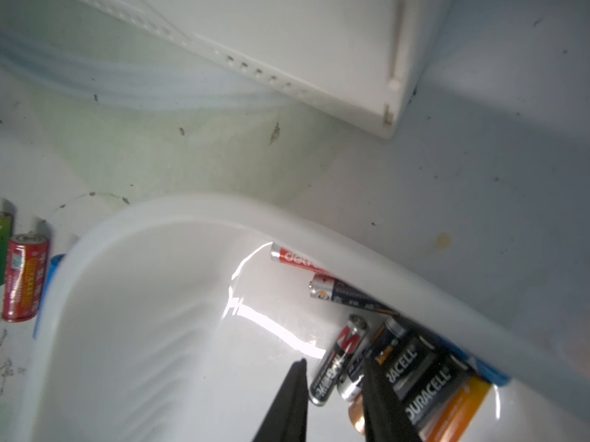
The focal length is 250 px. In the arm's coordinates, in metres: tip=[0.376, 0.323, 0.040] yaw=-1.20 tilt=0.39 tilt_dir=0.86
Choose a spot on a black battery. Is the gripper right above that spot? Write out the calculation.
Black battery: pixel (349, 341)
Spot straight below the gripper: (335, 341)
Error right in the picture ≈ 0.006 m
Error up in the picture ≈ 0.001 m
Picture right, in the arm's axes = (cos(yaw), sin(yaw)) = (cos(-1.20), sin(-1.20)) = (0.362, -0.932)
Picture up, in the arm's axes = (-sin(yaw), cos(yaw)) = (0.932, 0.362)
Move = error right · picture right + error up · picture up = 0.006 · (0.362, -0.932) + 0.001 · (0.932, 0.362) = (0.003, -0.005) m
New position = tip + move = (0.376, 0.323) + (0.003, -0.005) = (0.379, 0.318) m
Distance to move = √(0.003² + (-0.005)²) = 0.006 m
Lined up (within 0.02 m)? 0.006 < 0.02, so yes
